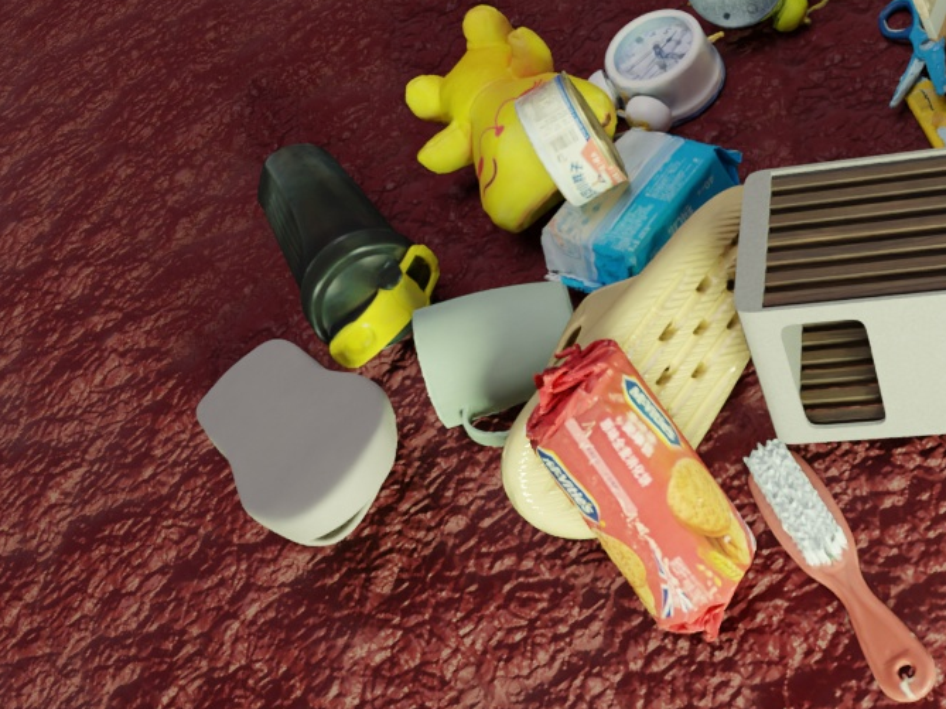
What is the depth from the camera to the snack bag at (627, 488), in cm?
72.4
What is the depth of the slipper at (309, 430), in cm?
88.9
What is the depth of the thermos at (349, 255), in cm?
99.3
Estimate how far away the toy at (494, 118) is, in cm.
100.9
